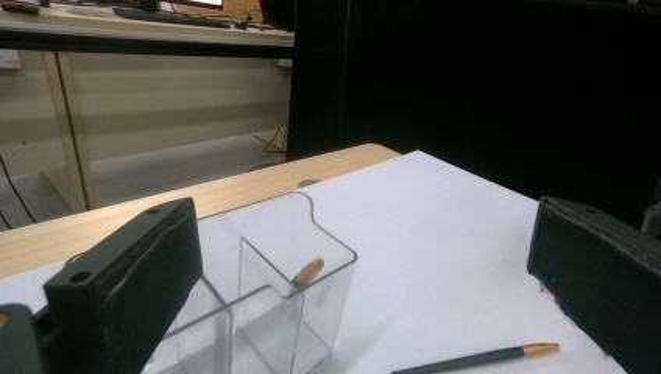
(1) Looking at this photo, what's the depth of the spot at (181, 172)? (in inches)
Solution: In camera coordinates, the spot at (181, 172) has a depth of 69.1 in.
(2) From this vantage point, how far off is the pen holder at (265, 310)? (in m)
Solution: The pen holder at (265, 310) lies at roughly 0.149 m from the camera.
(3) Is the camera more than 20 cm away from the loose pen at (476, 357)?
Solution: Yep.
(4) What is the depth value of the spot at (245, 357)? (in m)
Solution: The depth of the spot at (245, 357) is 0.153 m.
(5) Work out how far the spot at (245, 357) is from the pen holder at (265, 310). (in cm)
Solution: The distance of the spot at (245, 357) from the pen holder at (265, 310) is about 2.6 cm.
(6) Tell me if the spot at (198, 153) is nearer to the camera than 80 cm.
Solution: Nope.
